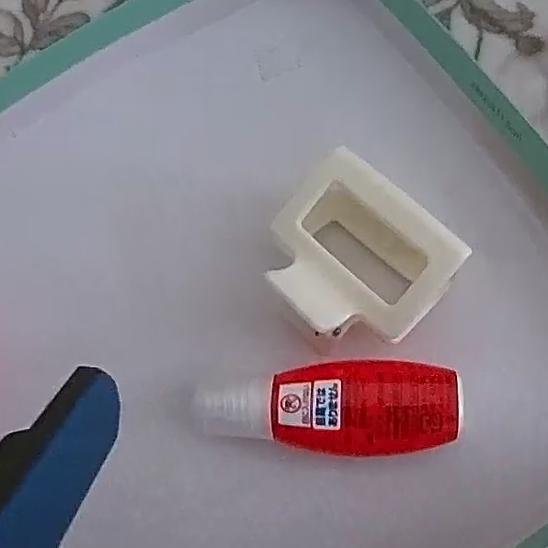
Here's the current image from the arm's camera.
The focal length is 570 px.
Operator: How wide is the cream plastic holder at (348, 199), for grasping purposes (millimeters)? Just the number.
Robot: 51
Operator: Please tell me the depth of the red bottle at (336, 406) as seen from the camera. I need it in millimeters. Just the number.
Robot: 147
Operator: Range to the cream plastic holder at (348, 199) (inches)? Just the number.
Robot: 6.4
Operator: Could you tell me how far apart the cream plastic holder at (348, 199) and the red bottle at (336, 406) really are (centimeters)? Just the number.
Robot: 5.9
